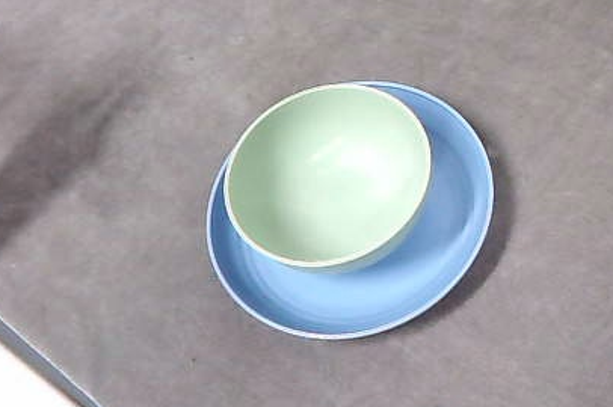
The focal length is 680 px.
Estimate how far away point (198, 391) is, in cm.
45.4
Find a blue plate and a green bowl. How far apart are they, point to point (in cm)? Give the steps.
Blue plate: pixel (370, 300), depth ~ 45.3 cm
Green bowl: pixel (326, 177), depth ~ 49.2 cm
Gap across the image ~ 9.4 cm
Depth gap = 49.2 - 45.3 = 3.9 cm
Total distance = sqrt(gap across the image**2 + depth gap**2) = sqrt(9.4**2 + 3.9**2) = 10.2 cm
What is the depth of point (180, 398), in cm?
45.4
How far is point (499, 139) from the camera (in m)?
0.492
